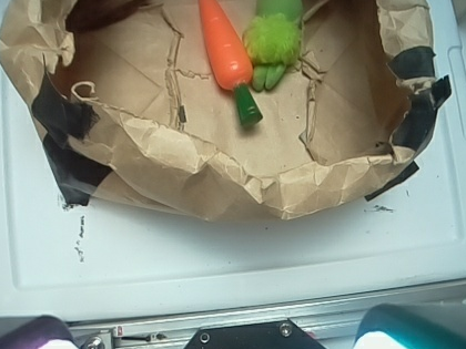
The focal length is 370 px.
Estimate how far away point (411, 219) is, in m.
0.280
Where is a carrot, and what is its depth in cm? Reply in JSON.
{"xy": [230, 64], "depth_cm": 27.4}
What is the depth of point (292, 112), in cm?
29.1
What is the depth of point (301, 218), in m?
0.282
